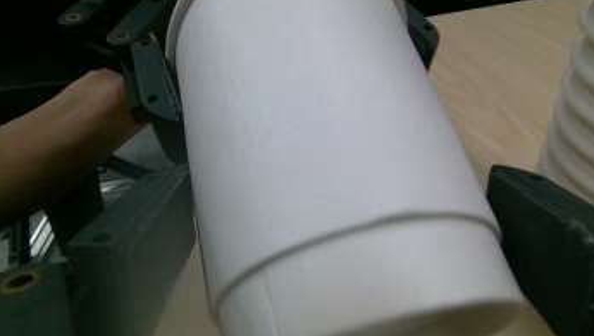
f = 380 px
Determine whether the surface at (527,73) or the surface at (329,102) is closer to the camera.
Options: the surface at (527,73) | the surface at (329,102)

the surface at (329,102)

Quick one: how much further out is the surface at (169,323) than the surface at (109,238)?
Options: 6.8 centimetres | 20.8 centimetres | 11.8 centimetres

11.8 centimetres

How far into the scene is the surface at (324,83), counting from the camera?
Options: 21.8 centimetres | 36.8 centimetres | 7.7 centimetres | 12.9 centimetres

7.7 centimetres

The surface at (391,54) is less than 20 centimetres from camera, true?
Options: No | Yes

Yes

